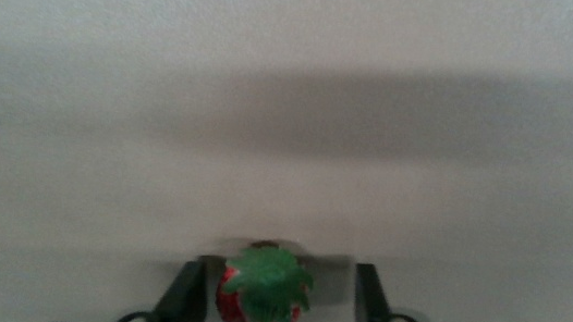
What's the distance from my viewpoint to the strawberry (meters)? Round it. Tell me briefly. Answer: 0.13 metres.
